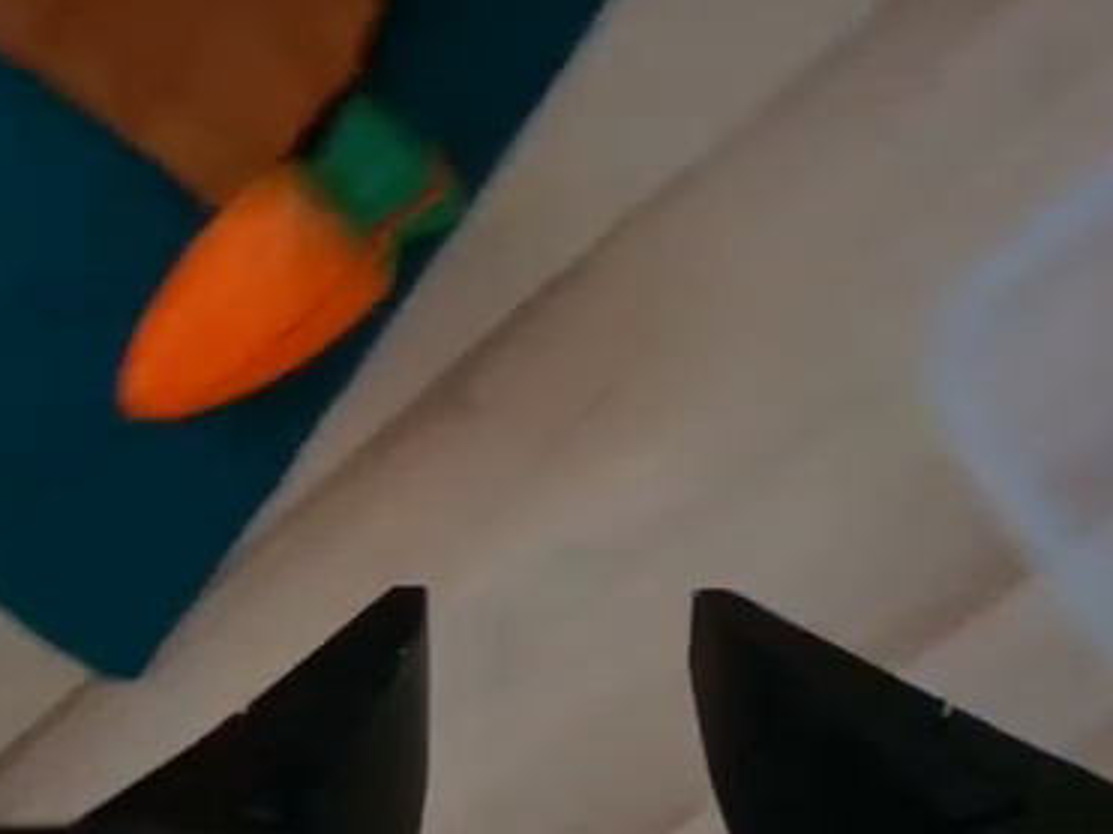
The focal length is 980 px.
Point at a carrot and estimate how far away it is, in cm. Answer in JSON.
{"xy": [259, 292], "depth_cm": 21.7}
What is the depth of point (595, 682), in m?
0.267
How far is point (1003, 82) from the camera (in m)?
0.229
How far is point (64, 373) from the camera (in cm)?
25.4
